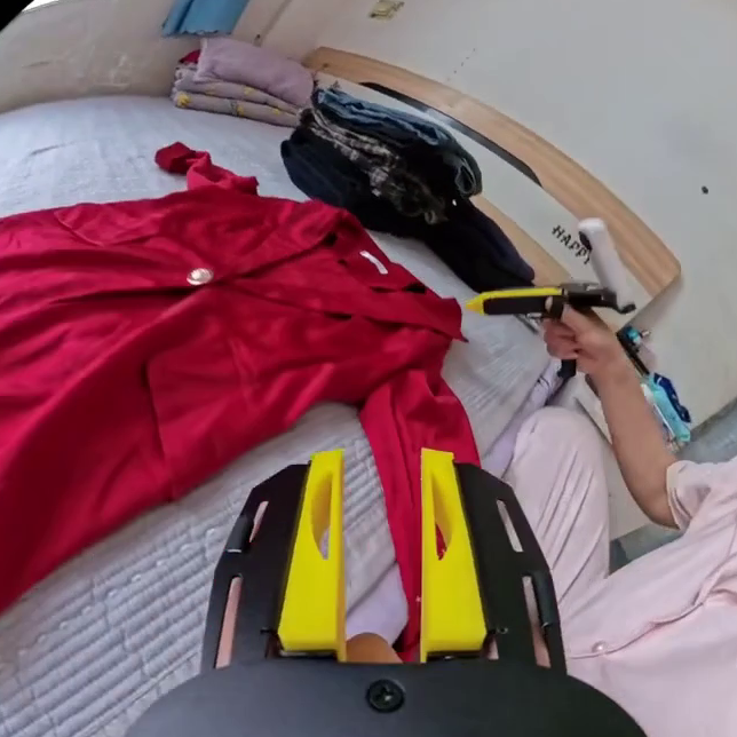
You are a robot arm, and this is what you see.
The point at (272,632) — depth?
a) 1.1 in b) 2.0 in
b
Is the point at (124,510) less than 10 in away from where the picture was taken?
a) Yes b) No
a
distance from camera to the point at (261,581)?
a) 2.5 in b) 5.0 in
a
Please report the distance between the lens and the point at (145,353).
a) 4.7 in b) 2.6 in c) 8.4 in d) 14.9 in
c
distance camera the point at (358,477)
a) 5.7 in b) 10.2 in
b
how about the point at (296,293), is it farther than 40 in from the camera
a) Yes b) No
b
